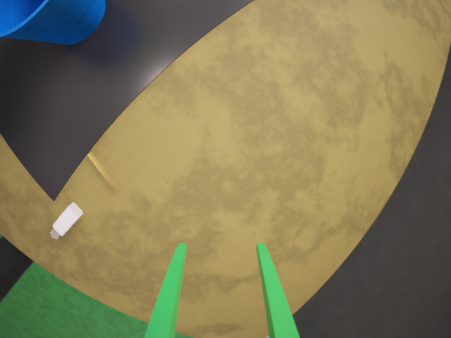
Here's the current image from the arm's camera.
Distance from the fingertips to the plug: 6.9 in.
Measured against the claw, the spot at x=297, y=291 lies right.
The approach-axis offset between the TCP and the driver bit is 3.0 in.
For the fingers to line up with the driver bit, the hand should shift 4.4 in to the left.
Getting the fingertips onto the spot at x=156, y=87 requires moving 2.3 in to the left, 3.3 in up and 3.9 in forward.
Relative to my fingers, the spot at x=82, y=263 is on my left.
